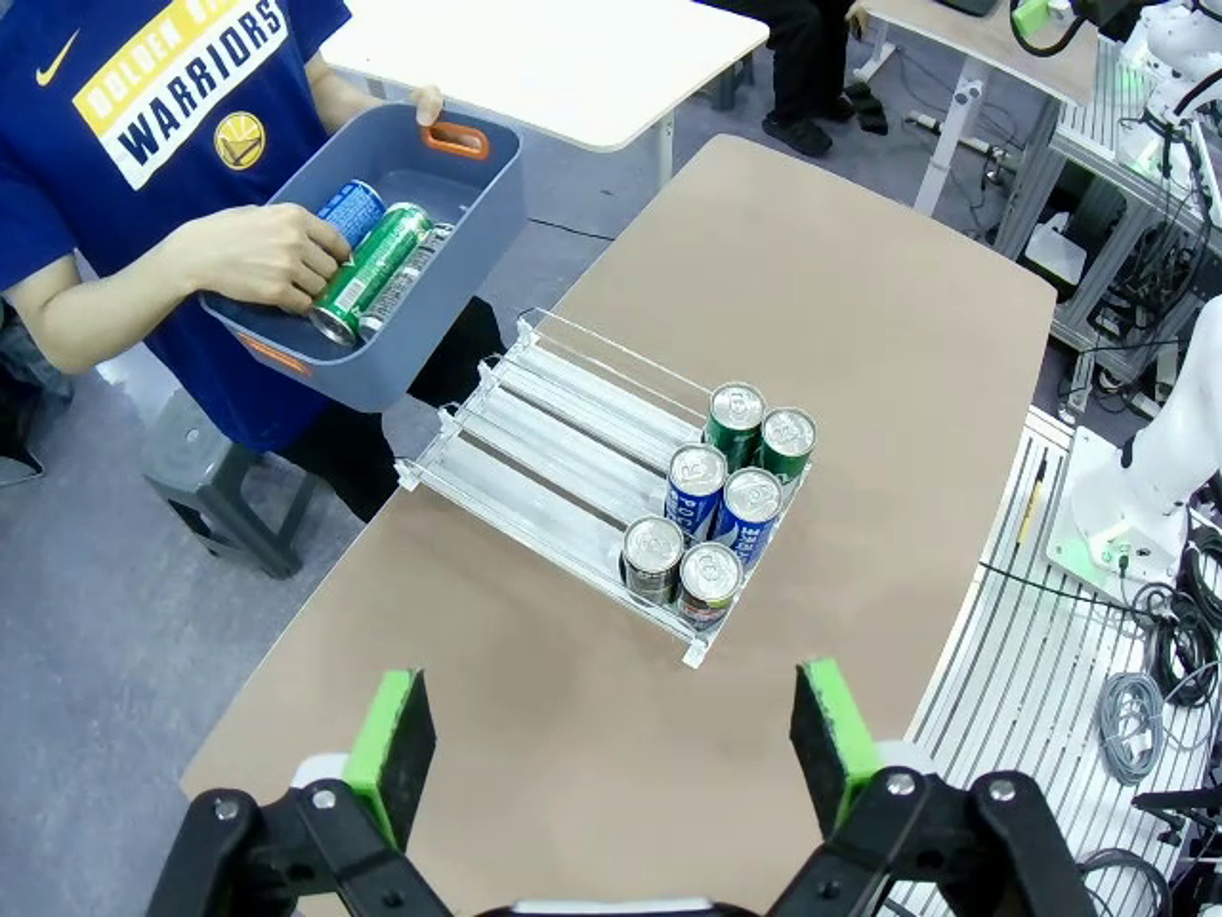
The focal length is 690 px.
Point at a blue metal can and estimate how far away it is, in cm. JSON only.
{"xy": [697, 467], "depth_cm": 59.0}
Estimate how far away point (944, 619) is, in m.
0.659
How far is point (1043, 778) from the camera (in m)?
0.682
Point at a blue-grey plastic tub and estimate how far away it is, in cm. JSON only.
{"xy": [461, 167], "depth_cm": 64.6}
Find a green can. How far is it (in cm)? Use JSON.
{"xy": [405, 228], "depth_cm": 56.0}
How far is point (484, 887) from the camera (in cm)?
55.1
